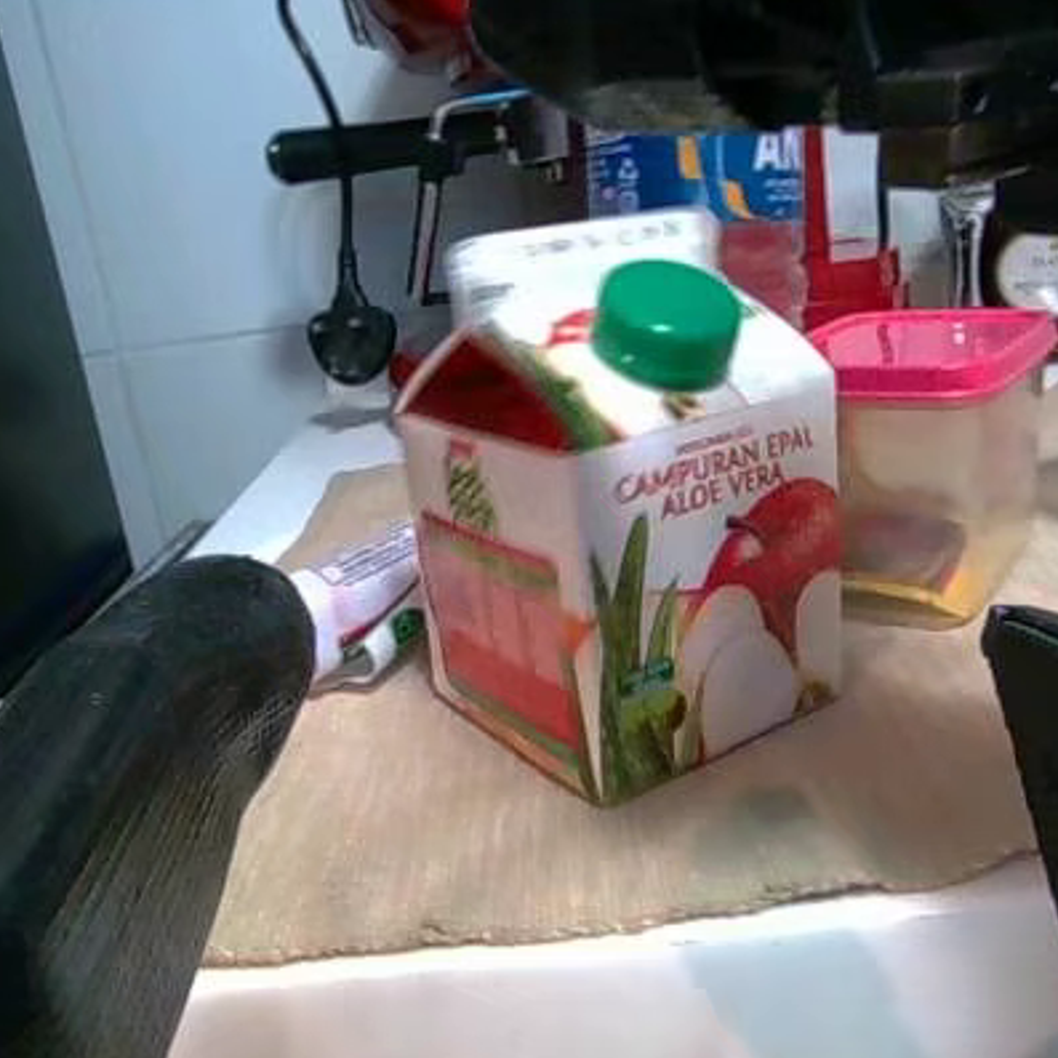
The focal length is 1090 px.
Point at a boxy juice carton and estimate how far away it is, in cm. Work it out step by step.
Location: (622, 459)
Edge pixels: (599, 296), (669, 776)
Apparent span = sqrt((669 - 599)^2 + (776 - 296)^2) = 485 px
Actual span: about 9.3 cm
Distance from the camera = focal length * actual span / apparent span = 1090 * 9.3 / 485 = 20.9 cm
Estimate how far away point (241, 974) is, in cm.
17.4
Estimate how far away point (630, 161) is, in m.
0.29
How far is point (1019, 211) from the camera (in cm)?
12.9
